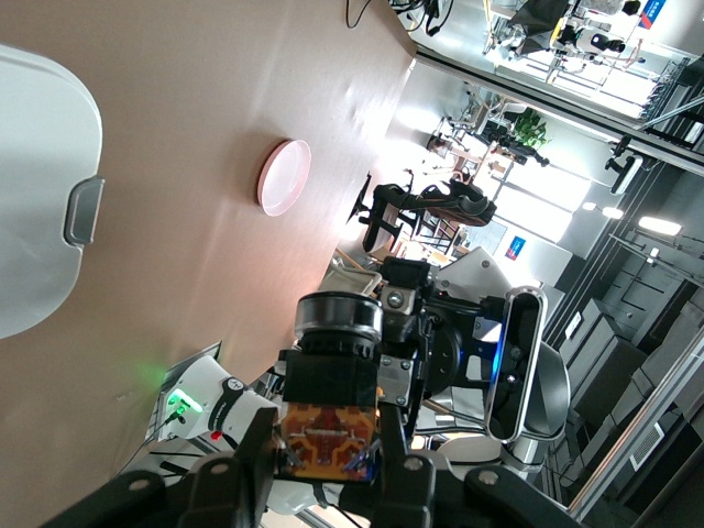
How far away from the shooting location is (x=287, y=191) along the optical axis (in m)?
1.034

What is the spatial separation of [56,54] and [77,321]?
1.229ft

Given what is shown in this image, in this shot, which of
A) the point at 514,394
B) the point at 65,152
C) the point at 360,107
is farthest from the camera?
the point at 360,107

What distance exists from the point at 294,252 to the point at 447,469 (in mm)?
1174

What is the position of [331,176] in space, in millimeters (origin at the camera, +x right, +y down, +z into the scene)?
(-70, -271, 1256)

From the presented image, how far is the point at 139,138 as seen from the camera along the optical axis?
57.9 centimetres

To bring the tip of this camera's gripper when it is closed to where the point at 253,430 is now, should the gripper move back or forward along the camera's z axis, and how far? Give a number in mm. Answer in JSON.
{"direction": "back", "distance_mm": 23}

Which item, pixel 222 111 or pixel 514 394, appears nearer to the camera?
pixel 514 394

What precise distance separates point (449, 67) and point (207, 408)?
1235mm

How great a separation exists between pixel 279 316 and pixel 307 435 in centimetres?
130.4

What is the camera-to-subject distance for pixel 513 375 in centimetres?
28.2

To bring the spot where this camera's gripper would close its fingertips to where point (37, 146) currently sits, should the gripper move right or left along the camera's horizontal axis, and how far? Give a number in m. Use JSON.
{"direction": "left", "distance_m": 0.229}

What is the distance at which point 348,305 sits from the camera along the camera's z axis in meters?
0.168

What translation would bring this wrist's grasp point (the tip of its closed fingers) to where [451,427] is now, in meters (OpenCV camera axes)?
(0.078, 0.049, 0.134)

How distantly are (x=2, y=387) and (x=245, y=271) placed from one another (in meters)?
0.543

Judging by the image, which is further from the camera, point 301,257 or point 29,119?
point 301,257

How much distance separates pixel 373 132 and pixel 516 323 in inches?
47.77

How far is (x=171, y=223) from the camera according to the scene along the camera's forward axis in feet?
2.363

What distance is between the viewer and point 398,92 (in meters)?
1.426

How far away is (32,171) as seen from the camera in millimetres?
322

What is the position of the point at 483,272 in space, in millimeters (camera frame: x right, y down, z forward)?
(108, 3, 360)

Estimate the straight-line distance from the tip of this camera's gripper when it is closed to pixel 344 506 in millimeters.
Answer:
115

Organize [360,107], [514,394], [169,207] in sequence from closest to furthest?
[514,394] → [169,207] → [360,107]

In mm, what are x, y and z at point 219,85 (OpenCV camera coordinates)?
(-214, -288, 666)

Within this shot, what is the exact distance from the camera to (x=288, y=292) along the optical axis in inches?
54.59

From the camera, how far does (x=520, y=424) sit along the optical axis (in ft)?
0.916

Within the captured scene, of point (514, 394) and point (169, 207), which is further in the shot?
point (169, 207)
